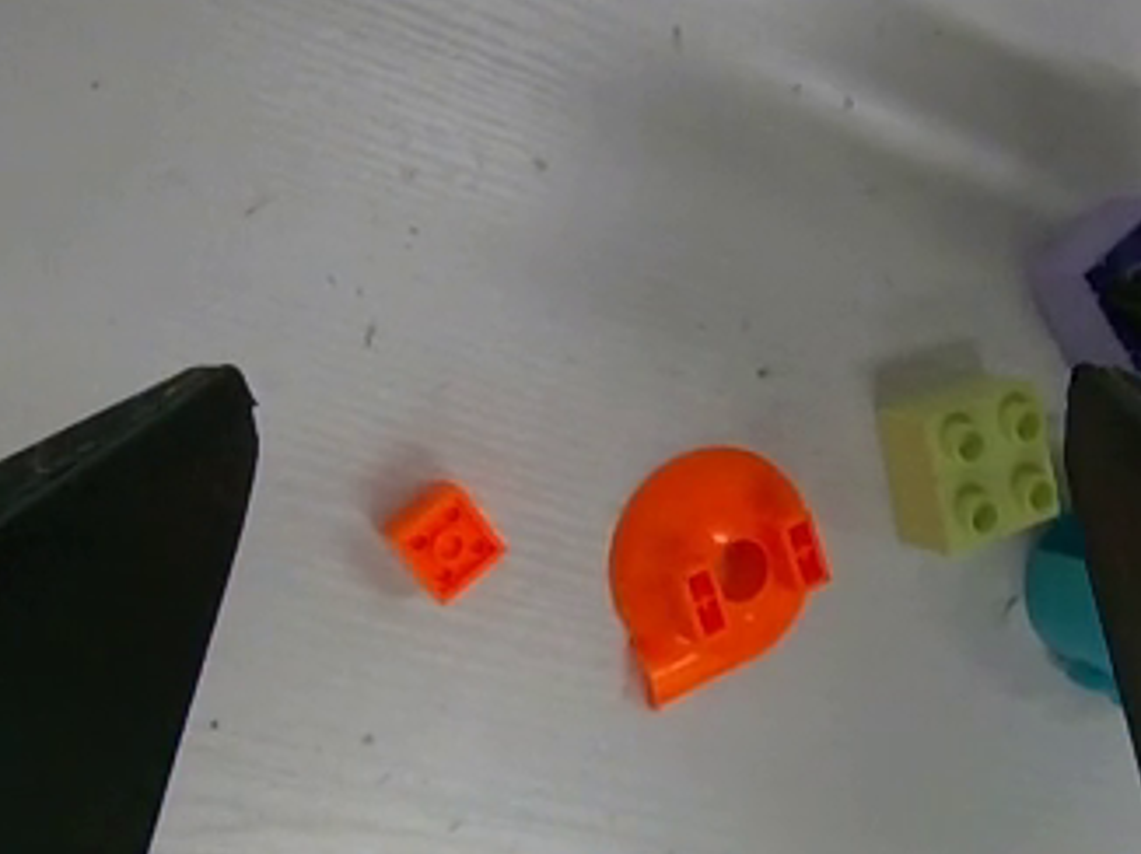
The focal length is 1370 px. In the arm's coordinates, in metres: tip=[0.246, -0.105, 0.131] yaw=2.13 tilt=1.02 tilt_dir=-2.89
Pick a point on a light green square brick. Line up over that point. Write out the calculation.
Light green square brick: at (967, 446)
Spot straight below the gripper: (379, 369)
Gap right in the picture ≈ 0.125 m
Gap up in the picture ≈ -0.018 m
Picture right, in the arm's axes = (cos(yaw), sin(yaw)) = (cos(2.13), sin(2.13)) = (-0.531, 0.848)
Picture up, in the arm's axes = (-sin(yaw), cos(yaw)) = (-0.848, -0.531)
Move = gap right × picture right + gap up × picture up = 0.125 × (-0.531, 0.848) + (-0.018) × (-0.848, -0.531) = (-0.051, 0.116) m
Goal = tip + move = (0.246, -0.105) + (-0.051, 0.116) = (0.195, 0.011) m
Distance to move = √((-0.051)² + 0.116²) = 0.127 m
Lined up already (within 0.02 m)? 0.127 ≥ 0.02, so no
